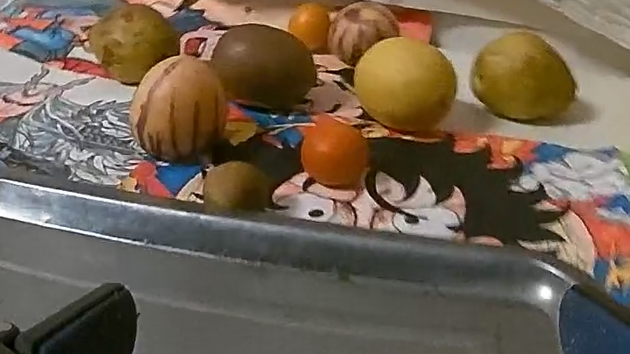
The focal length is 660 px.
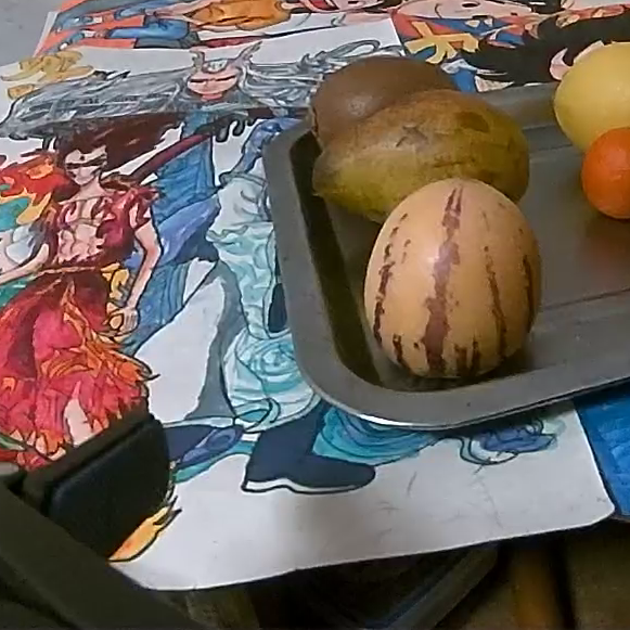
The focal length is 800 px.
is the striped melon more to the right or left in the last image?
right
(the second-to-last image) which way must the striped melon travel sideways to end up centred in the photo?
right
